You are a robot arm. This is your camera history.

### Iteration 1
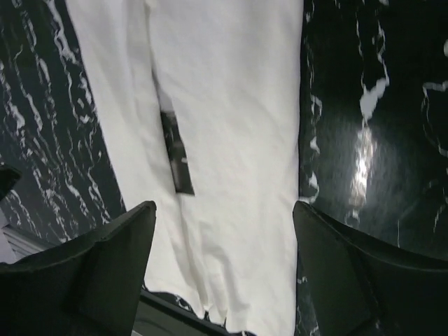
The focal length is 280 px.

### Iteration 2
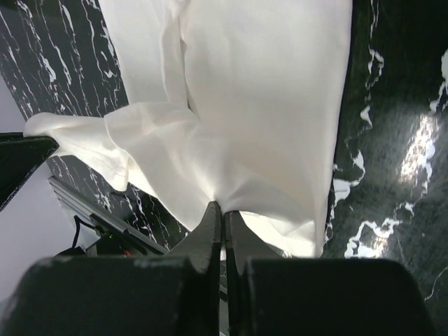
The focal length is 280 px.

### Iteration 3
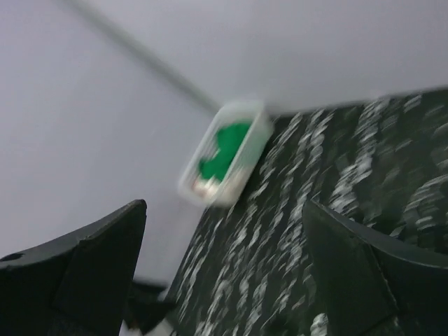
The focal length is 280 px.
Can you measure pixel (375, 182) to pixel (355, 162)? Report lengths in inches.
2.7 in.
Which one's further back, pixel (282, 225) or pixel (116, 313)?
Pixel (282, 225).
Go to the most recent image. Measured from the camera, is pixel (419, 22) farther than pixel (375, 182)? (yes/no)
No.
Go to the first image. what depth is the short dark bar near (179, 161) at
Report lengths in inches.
11.9 in.
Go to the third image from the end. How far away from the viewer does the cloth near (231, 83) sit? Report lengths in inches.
9.2 in.
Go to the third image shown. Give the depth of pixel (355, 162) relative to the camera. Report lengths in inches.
23.2 in.
